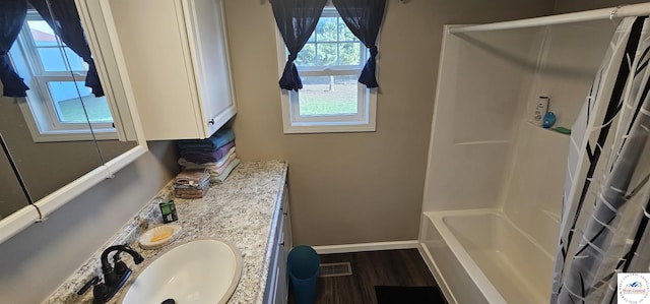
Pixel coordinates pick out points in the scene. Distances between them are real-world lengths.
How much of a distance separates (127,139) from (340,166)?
1.35 meters

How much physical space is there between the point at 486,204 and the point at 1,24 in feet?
9.17

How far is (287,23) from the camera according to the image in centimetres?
168

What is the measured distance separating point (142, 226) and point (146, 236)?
0.33 feet

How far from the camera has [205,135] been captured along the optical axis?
1.36 m

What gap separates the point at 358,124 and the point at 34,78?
5.31 ft

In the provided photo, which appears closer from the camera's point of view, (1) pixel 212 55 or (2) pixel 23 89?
(2) pixel 23 89

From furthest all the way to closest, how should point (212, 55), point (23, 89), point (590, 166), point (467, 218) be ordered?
point (467, 218), point (212, 55), point (590, 166), point (23, 89)

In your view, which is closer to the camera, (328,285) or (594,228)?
(594,228)

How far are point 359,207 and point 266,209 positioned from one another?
3.37 ft

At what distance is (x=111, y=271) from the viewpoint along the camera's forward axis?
0.89 m

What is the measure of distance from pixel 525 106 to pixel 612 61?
52.8 inches

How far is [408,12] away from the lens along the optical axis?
174 centimetres

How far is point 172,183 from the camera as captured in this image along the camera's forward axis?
5.37 feet

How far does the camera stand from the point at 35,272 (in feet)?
2.74

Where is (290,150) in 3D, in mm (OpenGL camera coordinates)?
(-252, 8, -2020)

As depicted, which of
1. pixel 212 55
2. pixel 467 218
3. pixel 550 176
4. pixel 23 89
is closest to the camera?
pixel 23 89

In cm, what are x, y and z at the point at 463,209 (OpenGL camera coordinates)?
(115, -48, -226)

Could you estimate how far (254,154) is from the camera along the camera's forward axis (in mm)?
2014

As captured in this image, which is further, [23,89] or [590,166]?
[590,166]

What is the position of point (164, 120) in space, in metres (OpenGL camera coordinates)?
(-0.77, 0.15, -1.30)

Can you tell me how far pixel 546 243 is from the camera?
6.09 ft

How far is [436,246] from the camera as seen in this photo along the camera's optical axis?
2.06 meters
